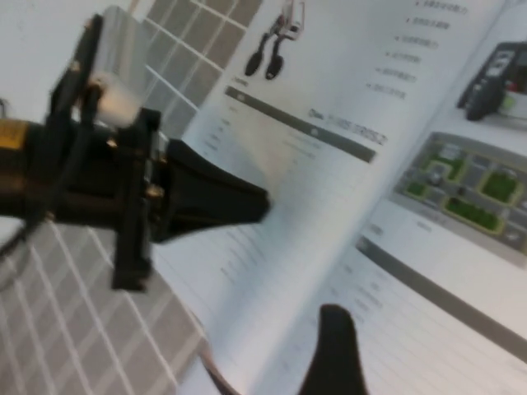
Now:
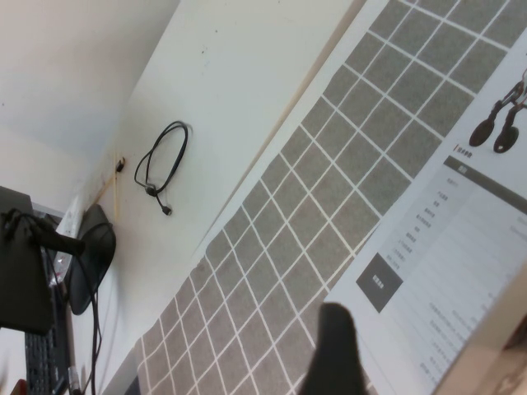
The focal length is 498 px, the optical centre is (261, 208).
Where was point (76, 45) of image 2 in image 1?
out of view
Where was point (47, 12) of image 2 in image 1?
out of view
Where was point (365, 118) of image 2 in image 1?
[161, 63]
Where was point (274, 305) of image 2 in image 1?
[88, 256]
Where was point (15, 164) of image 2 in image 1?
out of view
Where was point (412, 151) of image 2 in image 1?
[199, 86]
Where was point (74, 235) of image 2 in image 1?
out of view
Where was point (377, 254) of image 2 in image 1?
hidden
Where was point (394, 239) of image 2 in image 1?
hidden
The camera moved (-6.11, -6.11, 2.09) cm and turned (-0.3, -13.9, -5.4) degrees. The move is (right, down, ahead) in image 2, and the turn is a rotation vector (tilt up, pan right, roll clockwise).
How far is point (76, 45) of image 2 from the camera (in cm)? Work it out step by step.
Match in image 1: out of view, so can't triangulate
Estimated depth ≈ 117.7 cm
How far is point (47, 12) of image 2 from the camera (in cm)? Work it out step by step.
Match in image 1: out of view, so can't triangulate
Estimated depth ≈ 111.5 cm
